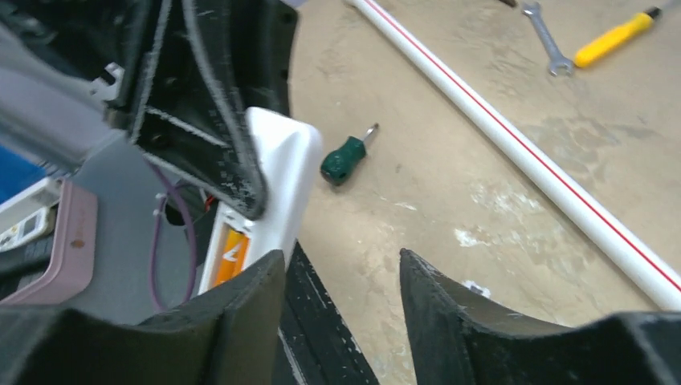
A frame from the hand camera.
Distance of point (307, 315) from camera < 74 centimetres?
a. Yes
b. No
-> a.
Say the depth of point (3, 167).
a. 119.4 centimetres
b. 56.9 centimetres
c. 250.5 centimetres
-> b.
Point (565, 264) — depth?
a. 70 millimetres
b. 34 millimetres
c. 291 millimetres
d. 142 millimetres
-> c.
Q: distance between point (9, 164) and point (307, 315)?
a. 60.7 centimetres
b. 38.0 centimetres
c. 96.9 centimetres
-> a.
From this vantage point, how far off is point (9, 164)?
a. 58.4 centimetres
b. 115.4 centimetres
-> a.
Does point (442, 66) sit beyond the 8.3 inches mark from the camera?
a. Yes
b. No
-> a.
